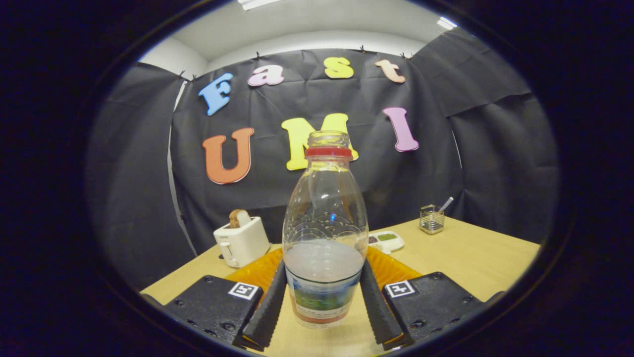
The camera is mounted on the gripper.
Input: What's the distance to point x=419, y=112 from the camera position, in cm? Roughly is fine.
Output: 78 cm, roughly.
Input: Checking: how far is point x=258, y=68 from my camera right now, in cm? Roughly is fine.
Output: Roughly 75 cm.
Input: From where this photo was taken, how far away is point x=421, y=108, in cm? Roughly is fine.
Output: Depth: 79 cm.
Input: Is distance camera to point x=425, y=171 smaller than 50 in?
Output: Yes
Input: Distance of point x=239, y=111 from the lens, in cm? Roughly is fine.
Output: 73 cm or so.
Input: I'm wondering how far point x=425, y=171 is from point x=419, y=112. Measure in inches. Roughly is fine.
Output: Around 17 in.
